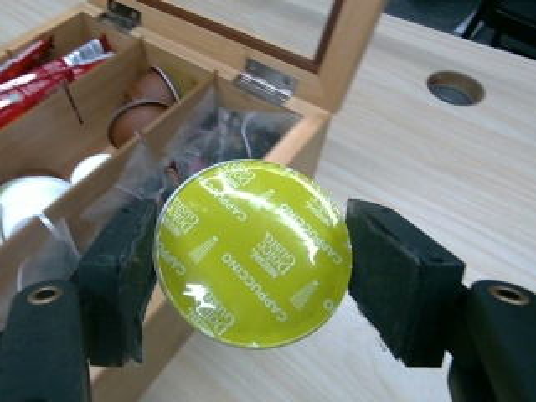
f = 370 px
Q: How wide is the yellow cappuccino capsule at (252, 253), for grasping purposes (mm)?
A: I'd estimate 45 mm.
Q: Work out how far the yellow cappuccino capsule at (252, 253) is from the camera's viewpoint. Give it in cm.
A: Around 8.0 cm.
